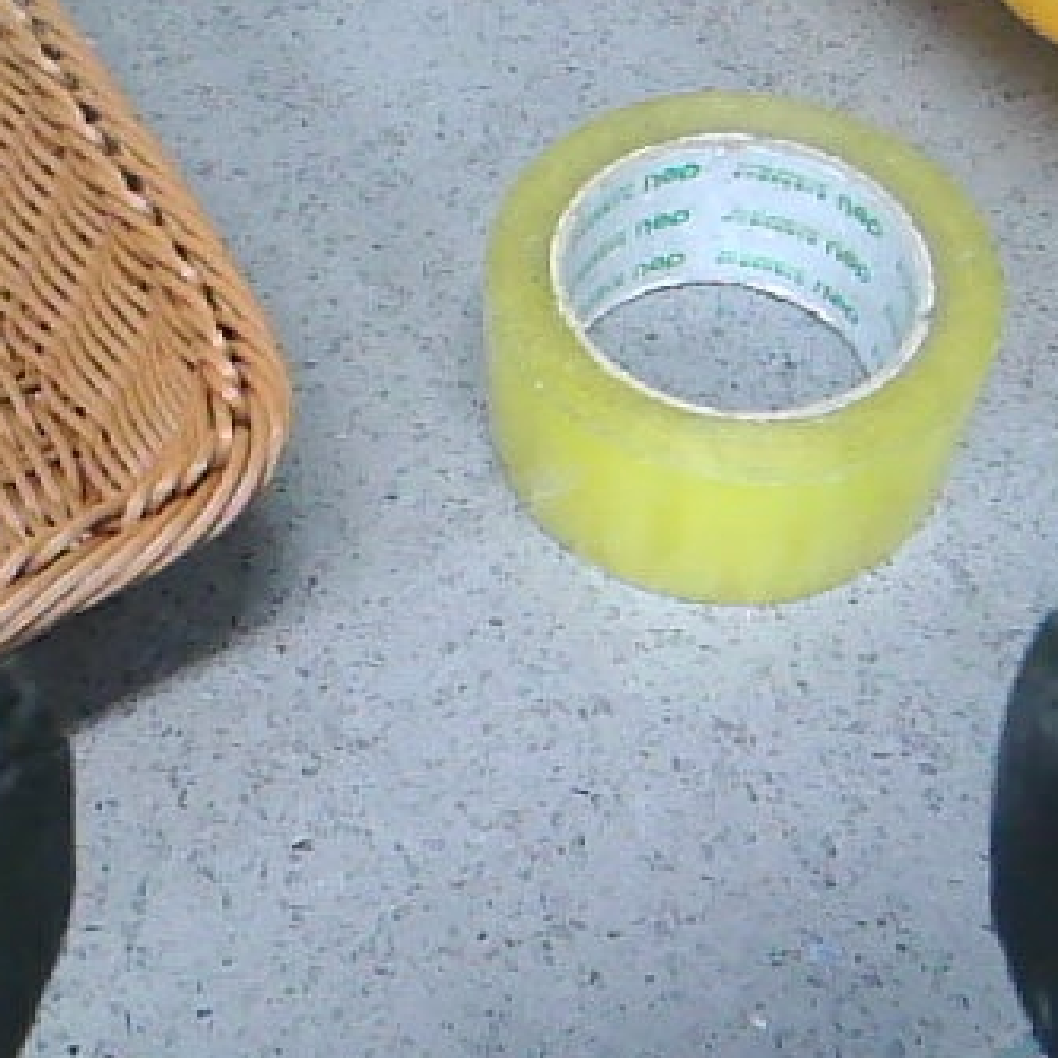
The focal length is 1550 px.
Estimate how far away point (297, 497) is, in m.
0.351
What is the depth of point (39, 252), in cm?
34.1
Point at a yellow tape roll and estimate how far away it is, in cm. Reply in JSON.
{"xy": [764, 195], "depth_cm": 36.5}
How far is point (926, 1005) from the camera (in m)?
0.289
